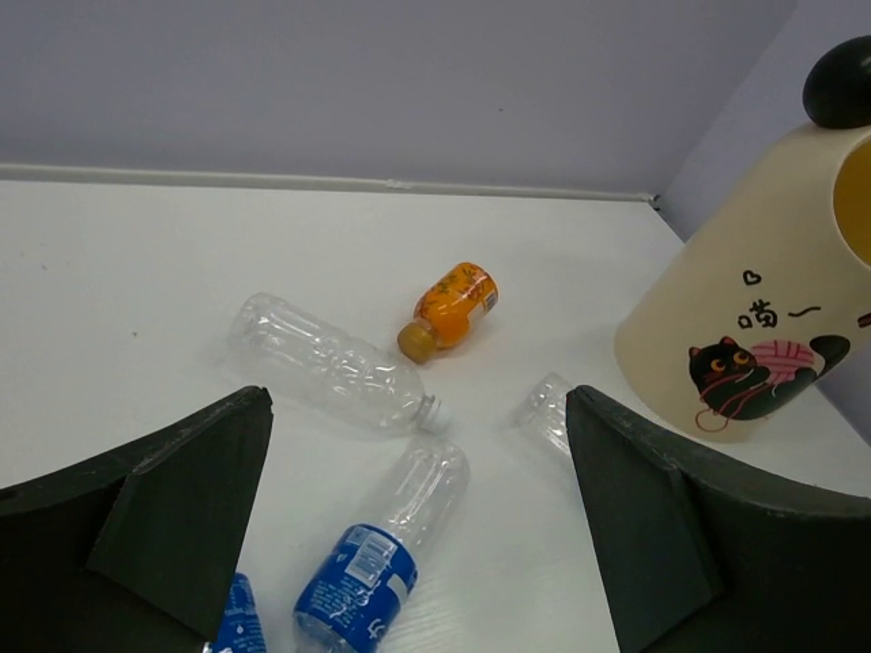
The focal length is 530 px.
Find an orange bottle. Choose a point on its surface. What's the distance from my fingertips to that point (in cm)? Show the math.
Where the fingertips would meet: at (418, 392), depth ~ 14.9 cm
Orange bottle: at (449, 309), depth ~ 54.1 cm
Ahead = object depth - fingertip depth = 54.1 - 14.9 = 39.2 cm
Right of the fingertips ~ 1.6 cm
Down from the fingertips ~ -4.1 cm
Distance = sqrt(ahead**2 + right**2 + down**2) = sqrt(39.2**2 + 1.6**2 + (-4.1)**2) = 39.4 cm
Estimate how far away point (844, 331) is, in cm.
47.8
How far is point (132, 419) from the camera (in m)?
0.422
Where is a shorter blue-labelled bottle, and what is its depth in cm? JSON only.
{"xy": [346, 611], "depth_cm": 33.1}
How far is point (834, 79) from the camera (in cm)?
42.6
